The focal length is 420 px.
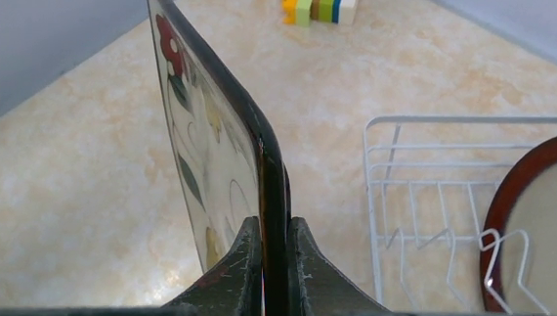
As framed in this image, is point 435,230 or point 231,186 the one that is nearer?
point 231,186

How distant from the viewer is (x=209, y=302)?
0.252 ft

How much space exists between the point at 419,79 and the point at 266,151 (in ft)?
1.540

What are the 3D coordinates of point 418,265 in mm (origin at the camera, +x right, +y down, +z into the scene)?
(140, 107, 415)

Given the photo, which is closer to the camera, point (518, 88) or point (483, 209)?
point (483, 209)

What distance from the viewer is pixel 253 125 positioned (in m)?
0.124

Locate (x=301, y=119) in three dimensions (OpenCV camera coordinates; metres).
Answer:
(0.028, -0.046, 0.514)

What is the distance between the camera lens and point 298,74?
1.809ft

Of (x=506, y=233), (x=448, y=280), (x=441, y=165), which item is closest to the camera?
(x=506, y=233)

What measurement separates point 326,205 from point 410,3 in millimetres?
346

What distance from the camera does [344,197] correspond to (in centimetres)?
45.8

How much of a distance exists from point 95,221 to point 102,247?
3.2cm

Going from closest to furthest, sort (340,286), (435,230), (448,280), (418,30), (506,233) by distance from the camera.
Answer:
(340,286) → (506,233) → (448,280) → (435,230) → (418,30)

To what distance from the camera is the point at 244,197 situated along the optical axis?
15.3 cm

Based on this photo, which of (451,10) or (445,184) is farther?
(451,10)

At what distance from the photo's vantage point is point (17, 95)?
0.581 metres

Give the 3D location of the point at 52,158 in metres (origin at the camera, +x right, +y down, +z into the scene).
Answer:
(-0.268, 0.000, 0.507)

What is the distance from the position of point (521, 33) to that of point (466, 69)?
0.359 ft

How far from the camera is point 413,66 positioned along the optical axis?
0.548m

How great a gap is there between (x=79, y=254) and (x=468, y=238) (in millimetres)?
402

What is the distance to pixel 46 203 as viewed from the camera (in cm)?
47.6

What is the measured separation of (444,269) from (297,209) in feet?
0.524

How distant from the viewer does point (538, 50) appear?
0.564 meters
